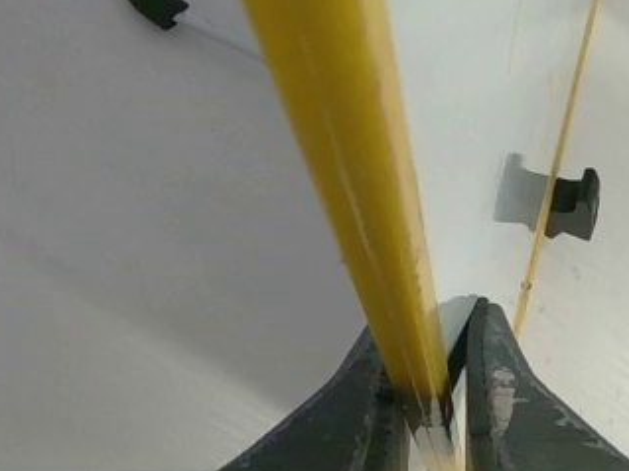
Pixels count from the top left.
- Estimate the camera's range to the point at (267, 217).
- approximately 0.261m
- Please report the distance between the lens and the point at (89, 397).
- approximately 0.228m
- How far is the point at (202, 298) to the point at (596, 64)?
- approximately 0.196m
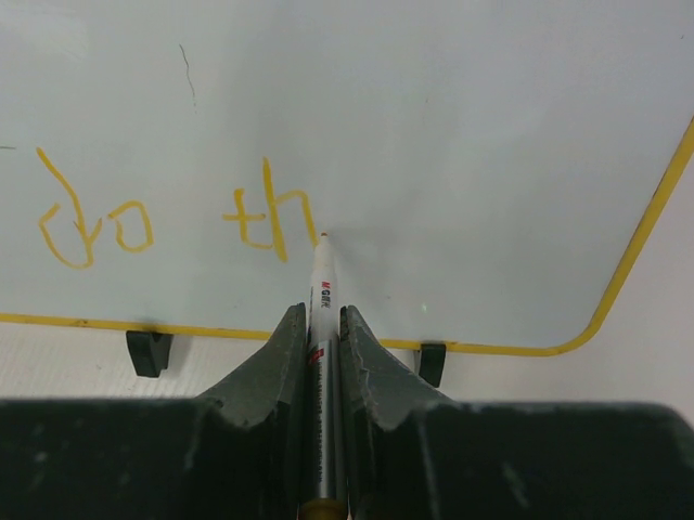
- Estimate the camera's range to the point at (311, 441).
- approximately 0.090m
- Please report the distance between the lens and the point at (298, 347).
- approximately 0.107m
- How far is the point at (311, 441) to the point at (329, 208)?
- approximately 0.136m
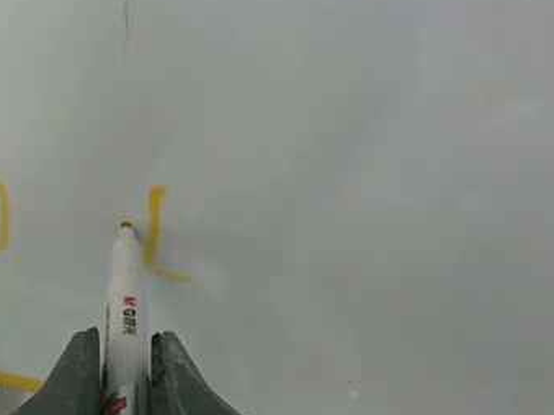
- Estimate the camera's range to the point at (486, 80).
- approximately 0.189m
- Please report the distance between the lens and the point at (383, 205).
- approximately 0.206m
- How far is the point at (383, 205) to the point at (236, 77)?
- approximately 0.055m
